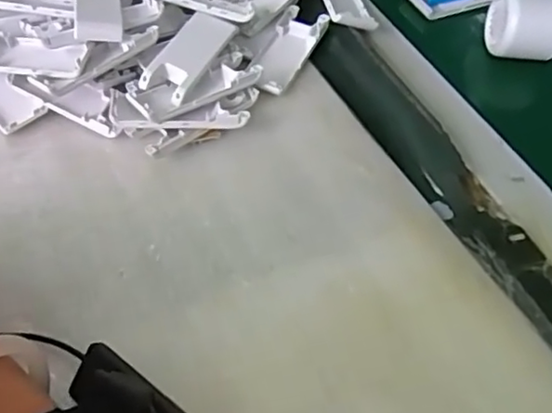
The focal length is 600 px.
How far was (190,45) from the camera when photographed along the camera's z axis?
46.3cm

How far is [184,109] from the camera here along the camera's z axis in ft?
1.432

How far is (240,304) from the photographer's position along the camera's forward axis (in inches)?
15.26

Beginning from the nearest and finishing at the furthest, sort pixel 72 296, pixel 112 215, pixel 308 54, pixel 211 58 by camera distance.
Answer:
pixel 72 296, pixel 112 215, pixel 211 58, pixel 308 54

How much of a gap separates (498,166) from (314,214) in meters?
0.147

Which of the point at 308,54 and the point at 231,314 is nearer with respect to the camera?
the point at 231,314

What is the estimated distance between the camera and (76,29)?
1.401 ft

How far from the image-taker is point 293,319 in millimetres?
385

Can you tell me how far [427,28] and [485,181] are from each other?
18.1cm

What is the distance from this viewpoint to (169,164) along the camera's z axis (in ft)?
1.451

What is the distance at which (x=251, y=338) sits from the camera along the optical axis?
0.378m

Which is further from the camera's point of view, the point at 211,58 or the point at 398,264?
the point at 211,58

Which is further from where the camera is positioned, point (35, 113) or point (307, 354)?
point (35, 113)

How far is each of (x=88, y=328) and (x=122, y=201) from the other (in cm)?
9.8

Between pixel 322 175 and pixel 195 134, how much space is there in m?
0.098

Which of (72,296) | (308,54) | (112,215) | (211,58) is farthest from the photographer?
(308,54)

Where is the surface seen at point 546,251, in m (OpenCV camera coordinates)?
(0.173, 0.026, 0.440)

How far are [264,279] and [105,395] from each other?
0.133m

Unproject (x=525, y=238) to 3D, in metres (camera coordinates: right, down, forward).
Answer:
(0.161, 0.018, 0.443)

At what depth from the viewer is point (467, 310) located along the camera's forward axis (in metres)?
0.400

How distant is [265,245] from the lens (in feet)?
1.339

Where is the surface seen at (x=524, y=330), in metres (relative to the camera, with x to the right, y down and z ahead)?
(0.142, 0.071, 0.400)

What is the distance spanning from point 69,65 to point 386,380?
0.306 m
